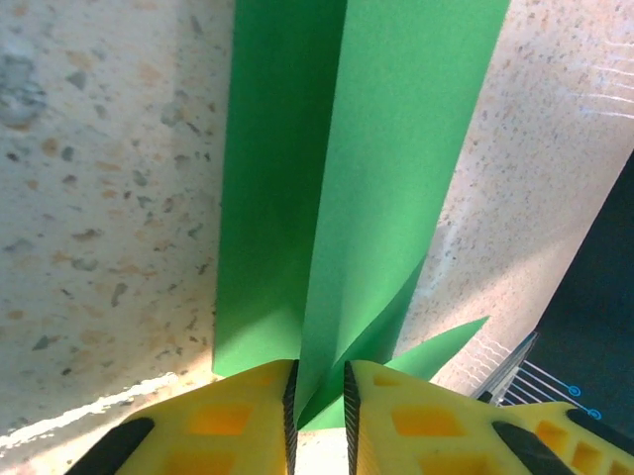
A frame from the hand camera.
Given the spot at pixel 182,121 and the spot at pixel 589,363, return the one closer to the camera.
The spot at pixel 182,121.

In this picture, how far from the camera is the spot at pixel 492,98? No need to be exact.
0.14m.

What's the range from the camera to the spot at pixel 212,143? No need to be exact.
0.07m.

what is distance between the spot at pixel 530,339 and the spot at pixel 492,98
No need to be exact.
0.64m.

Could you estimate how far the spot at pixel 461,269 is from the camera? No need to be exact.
0.21m.

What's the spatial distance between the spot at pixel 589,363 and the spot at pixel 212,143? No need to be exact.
0.77m.

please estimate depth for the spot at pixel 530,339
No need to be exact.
0.66m.

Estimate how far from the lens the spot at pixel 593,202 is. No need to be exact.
0.46m.

